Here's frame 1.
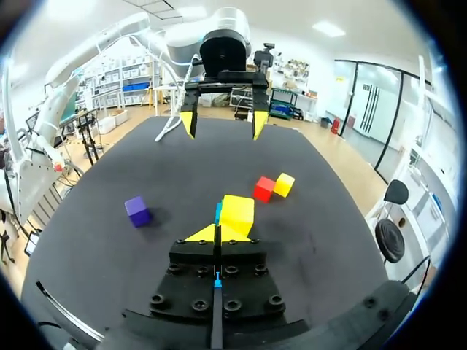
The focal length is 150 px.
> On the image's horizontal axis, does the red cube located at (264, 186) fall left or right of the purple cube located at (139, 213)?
Right.
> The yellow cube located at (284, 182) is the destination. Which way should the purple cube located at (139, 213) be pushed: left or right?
Right.
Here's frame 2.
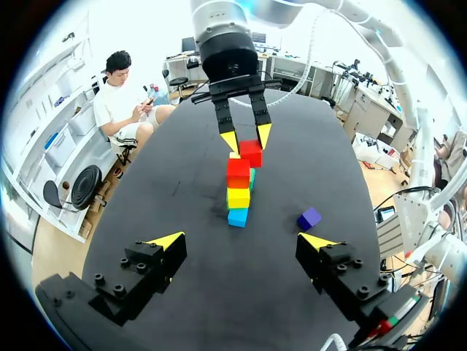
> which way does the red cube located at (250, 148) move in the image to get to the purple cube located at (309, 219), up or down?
Down.
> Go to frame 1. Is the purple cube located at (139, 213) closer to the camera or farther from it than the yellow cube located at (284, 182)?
Closer.
